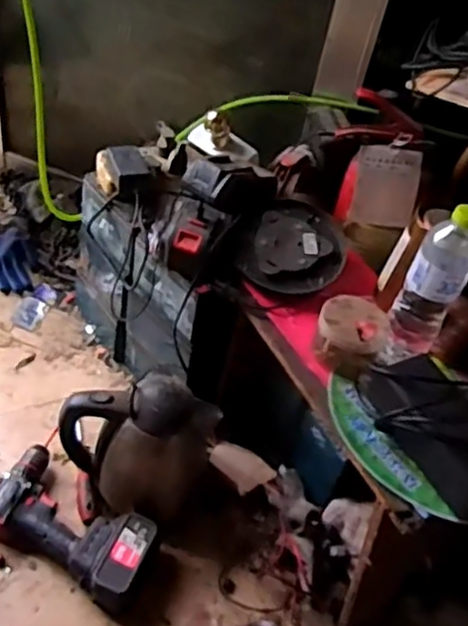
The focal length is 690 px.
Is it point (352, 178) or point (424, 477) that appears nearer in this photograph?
point (424, 477)

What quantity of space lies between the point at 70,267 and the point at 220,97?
0.434 meters

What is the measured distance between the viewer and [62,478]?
1.040 metres

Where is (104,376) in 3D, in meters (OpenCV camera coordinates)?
(-0.231, 0.110, 1.211)

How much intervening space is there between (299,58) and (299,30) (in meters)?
0.046

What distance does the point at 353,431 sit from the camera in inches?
32.36

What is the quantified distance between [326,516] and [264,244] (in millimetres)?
404

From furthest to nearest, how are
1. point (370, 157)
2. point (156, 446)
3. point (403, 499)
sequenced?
point (370, 157) > point (156, 446) > point (403, 499)

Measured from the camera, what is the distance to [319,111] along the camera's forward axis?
3.534 feet

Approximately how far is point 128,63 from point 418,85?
61.1 cm

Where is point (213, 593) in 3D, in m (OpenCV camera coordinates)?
(-0.033, 0.384, 0.977)

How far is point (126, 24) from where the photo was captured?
1.251 metres

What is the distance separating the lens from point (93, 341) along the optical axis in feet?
4.110

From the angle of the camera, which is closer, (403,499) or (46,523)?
(403,499)

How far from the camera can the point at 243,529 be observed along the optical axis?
1036mm

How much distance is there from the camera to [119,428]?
0.927 meters

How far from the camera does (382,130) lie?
102.5cm

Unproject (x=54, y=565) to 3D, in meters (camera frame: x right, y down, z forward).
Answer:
(-0.253, 0.349, 0.963)

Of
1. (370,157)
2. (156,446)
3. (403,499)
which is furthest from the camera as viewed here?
(370,157)

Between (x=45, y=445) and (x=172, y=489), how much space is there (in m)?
0.227

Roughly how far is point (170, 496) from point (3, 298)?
1.752 feet

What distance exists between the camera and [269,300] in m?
0.954

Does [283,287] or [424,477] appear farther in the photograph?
[283,287]
